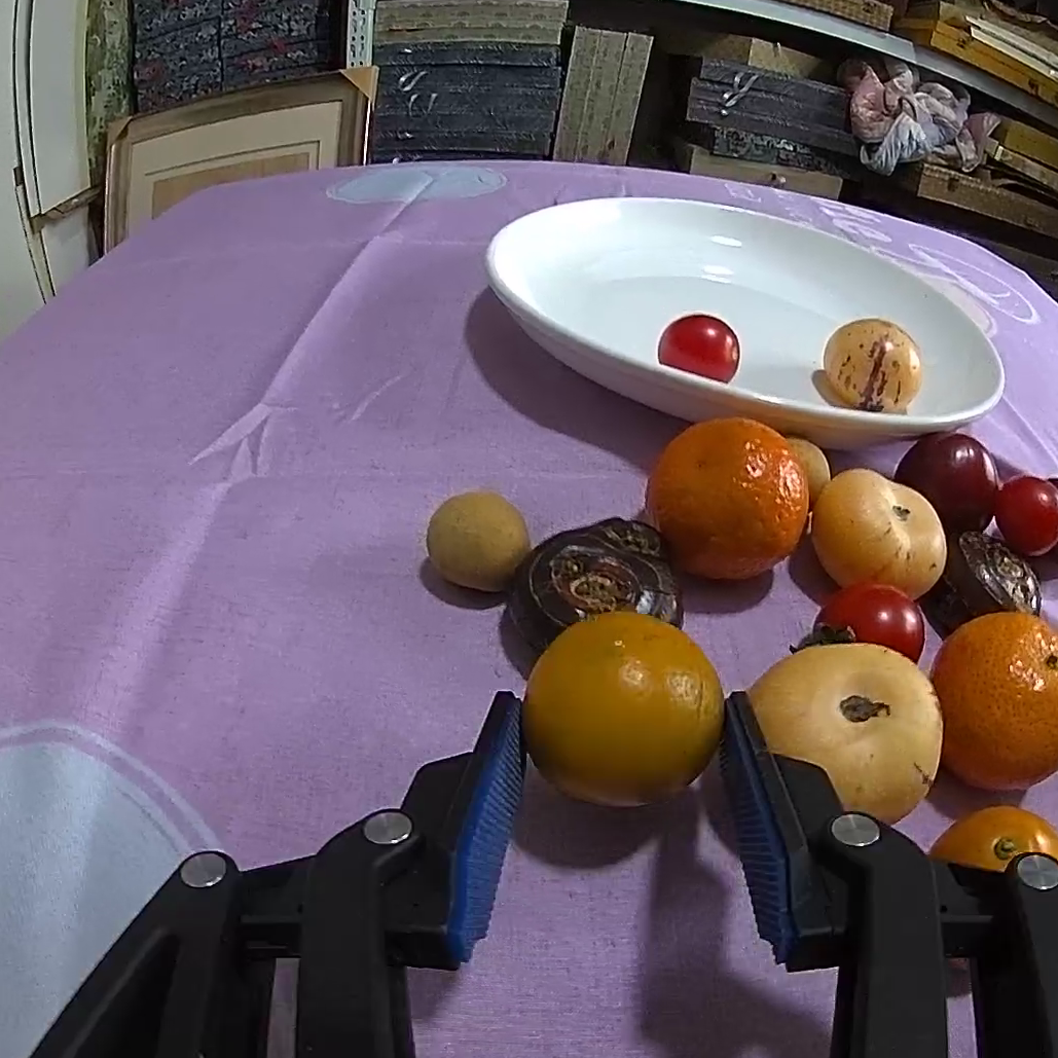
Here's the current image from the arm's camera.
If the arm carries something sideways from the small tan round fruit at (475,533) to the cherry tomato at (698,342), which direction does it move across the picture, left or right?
right
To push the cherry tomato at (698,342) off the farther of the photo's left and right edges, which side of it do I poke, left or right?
right
